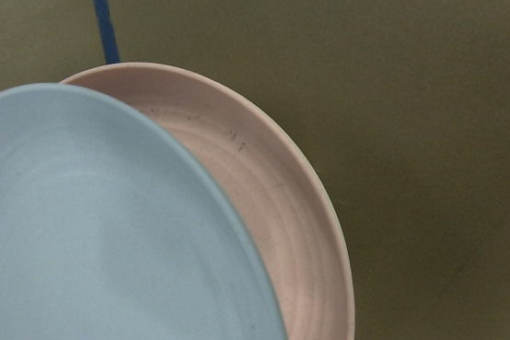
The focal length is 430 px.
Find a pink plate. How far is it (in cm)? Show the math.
Position in the image: (275, 191)
Edge pixels: (137, 62), (354, 326)
Span in pixels = √((354 - 137)² + (326 - 62)²) = 342 px
Physical span ≈ 15.5 cm
Distance = focal length × physical span / span in pixels = 430 × 15.5 / 342 = 19.5 cm
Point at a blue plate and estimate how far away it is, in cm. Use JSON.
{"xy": [110, 266], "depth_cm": 19.2}
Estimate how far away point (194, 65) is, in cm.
24.0
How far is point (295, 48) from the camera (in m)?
0.221
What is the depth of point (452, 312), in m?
0.204
